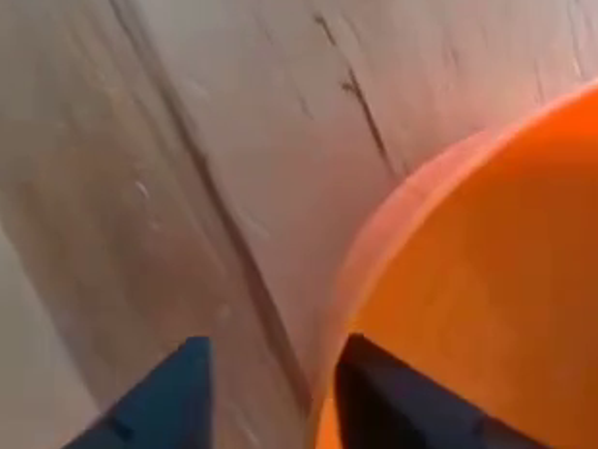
Is the orange bowl at <577, 291> out past 30 cm from the camera? no
